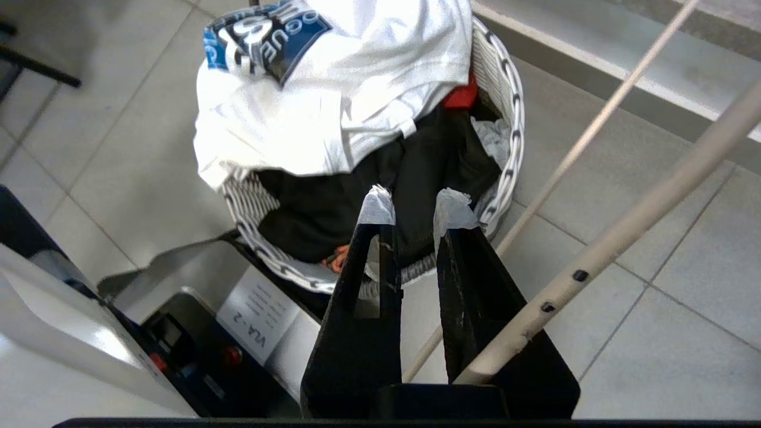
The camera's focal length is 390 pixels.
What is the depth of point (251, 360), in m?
0.522
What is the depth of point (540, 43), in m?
0.656
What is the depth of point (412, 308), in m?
0.717
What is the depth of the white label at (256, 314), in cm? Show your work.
True span ≈ 9.4 cm
Endpoints: (235, 339), (279, 290)
Apparent span = √((279 − 235)² + (339 − 290)²) = 66 px
Distance from the camera = focal length × true span / apparent span = 390 × 9.4 / 66 = 55.5 cm
